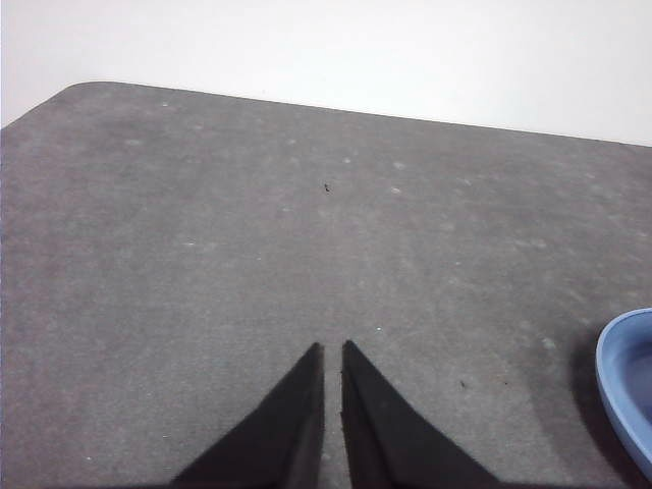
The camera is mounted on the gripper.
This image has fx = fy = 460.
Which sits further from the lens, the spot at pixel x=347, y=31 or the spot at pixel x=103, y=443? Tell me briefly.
The spot at pixel x=347, y=31, I'd say.
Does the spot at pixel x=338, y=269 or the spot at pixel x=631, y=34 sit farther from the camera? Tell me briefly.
The farther one is the spot at pixel x=631, y=34.
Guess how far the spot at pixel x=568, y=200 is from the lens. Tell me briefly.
Its depth is about 54.4 cm.
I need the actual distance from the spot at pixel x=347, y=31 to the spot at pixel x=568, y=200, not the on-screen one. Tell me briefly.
Estimated: 37.1 cm.
